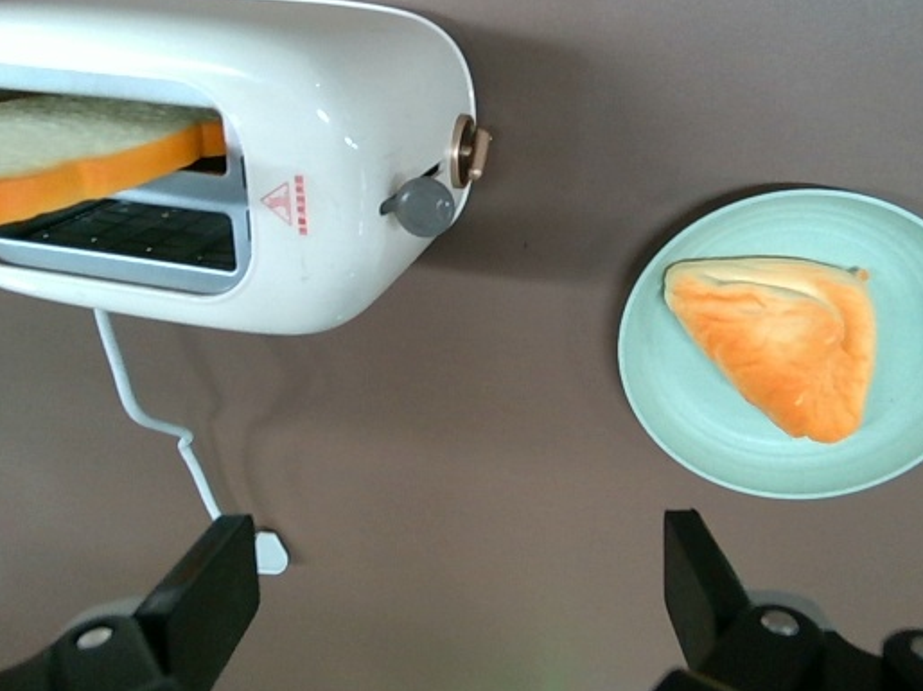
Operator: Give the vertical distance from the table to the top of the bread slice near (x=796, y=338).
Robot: approx. 1.9 inches
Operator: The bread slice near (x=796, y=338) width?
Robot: approx. 4.0 inches
